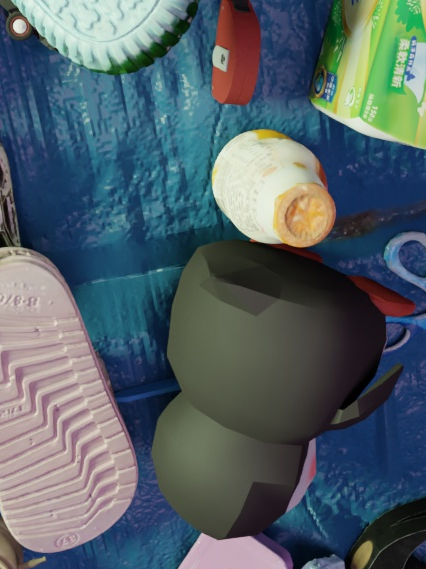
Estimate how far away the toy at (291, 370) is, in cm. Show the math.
Endpoints: (242, 241), (242, 537)
Physical span ≈ 18.2 cm
Apparent span = 537 − 241 = 296 px
Focal length ≈ 920 px
Distance from the camera = focal length × physical span / apparent span = 920 × 18.2 / 296 = 56.6 cm
